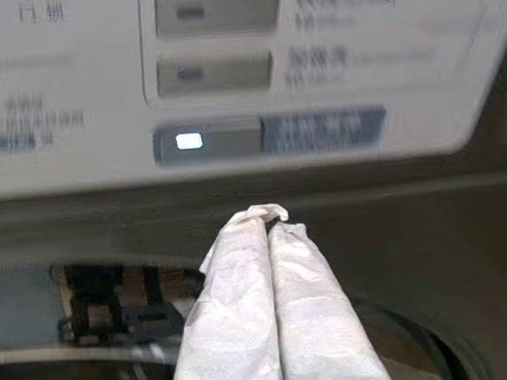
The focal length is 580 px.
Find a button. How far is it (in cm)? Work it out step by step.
Position in the image: (190, 16)
Endpoints: (157, 16), (277, 10)
Apparent span = √((277 − 157)² + (16 − 10)²) = 120 px
True span ≈ 2.6 cm
Depth = focal length × true span ÷ apparent span = 580 × 2.6 ÷ 120 = 12.6 cm
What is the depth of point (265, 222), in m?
0.124
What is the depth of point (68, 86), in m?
0.126
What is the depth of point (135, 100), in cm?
13.1
